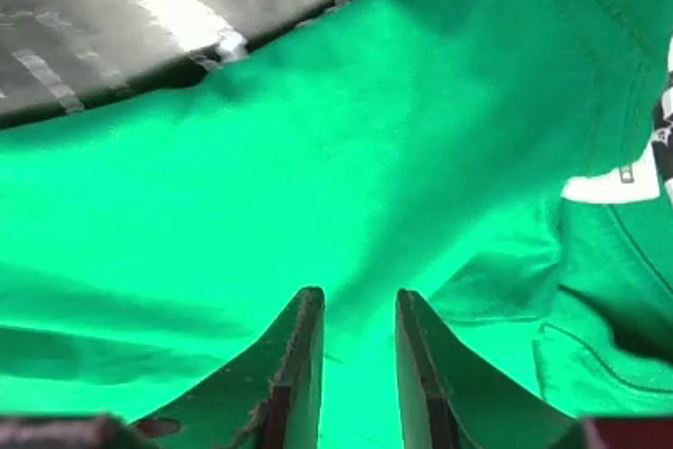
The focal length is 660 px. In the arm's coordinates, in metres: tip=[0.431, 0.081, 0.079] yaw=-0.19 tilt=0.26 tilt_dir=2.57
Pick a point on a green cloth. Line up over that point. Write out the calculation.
Green cloth: pixel (79, 261)
Spot straight below the gripper: (410, 139)
Error right in the picture: about -0.141 m
Error up in the picture: about -0.089 m
Picture right, in the arm's axes = (cos(yaw), sin(yaw)) = (cos(-0.19), sin(-0.19)) = (0.982, -0.189)
Picture up, in the arm's axes = (-sin(yaw), cos(yaw)) = (0.189, 0.982)
Move = error right * picture right + error up * picture up = -0.141 * (0.982, -0.189) + (-0.089) * (0.189, 0.982) = (-0.155, -0.061) m
Goal = tip + move = (0.431, 0.081) + (-0.155, -0.061) = (0.276, 0.020) m
Distance to move = sqrt((-0.155)^2 + (-0.061)^2) = 0.167 m
Lined up already (within 0.02 m)? 0.167 >= 0.02, so no
